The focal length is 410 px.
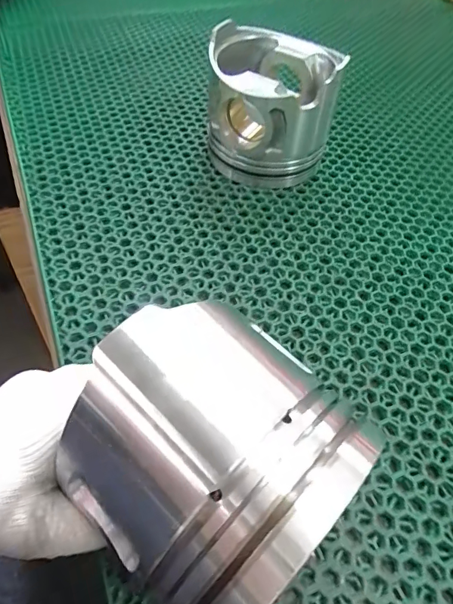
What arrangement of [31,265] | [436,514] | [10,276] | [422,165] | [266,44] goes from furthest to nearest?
[10,276] > [31,265] > [422,165] > [266,44] > [436,514]

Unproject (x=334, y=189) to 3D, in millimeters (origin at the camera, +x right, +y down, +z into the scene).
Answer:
(100, -105, 385)

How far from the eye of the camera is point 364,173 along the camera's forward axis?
48.6cm

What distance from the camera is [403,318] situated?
0.305 metres

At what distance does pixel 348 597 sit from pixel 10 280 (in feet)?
3.473

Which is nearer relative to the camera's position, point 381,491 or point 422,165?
point 381,491

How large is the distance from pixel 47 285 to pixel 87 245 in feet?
0.151

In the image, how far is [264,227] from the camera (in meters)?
0.352

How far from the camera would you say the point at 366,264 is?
0.334 m

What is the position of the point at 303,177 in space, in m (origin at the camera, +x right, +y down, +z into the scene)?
(0.071, -0.116, 0.384)

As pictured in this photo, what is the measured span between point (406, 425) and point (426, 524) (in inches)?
2.16

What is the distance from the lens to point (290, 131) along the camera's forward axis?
337 millimetres

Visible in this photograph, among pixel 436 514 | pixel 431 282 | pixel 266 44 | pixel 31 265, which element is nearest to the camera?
pixel 436 514

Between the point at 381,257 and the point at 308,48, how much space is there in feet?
0.650

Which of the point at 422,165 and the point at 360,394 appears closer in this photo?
the point at 360,394

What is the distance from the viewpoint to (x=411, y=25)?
648 millimetres

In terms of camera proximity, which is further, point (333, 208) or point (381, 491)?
point (333, 208)

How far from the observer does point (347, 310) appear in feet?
1.006

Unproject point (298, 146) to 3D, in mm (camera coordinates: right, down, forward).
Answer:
(61, -132, 352)

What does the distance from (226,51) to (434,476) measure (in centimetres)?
36.0

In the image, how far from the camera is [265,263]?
330 mm

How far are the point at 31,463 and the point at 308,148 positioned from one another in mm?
316

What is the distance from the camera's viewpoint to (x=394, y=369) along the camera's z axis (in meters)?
0.281
